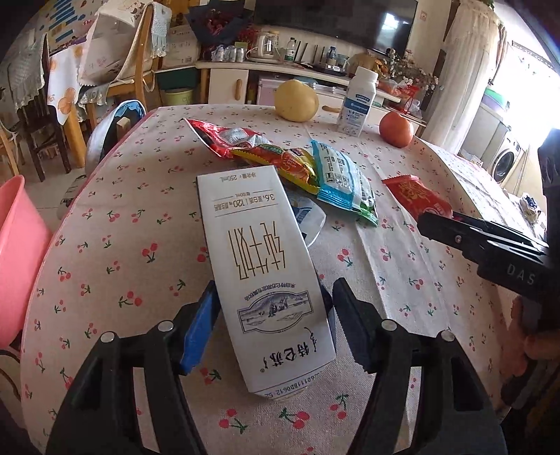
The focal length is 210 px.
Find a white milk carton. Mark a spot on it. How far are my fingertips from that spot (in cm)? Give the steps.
Where the fingertips would meet: at (276, 284), depth ≈ 13.1 cm
White milk carton: at (266, 277), depth ≈ 10.9 cm
Ahead = object depth - fingertip depth = 10.9 - 13.1 = -2.2 cm
Right of the fingertips ≈ -0.5 cm
Down from the fingertips ≈ -1.0 cm
Distance = sqrt(ahead^2 + right^2 + down^2) = sqrt((-2.2)^2 + (-0.5)^2 + (-1.0)^2) = 2.5 cm
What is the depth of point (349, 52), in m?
1.18
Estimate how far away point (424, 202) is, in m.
0.15
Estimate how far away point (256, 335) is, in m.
0.10
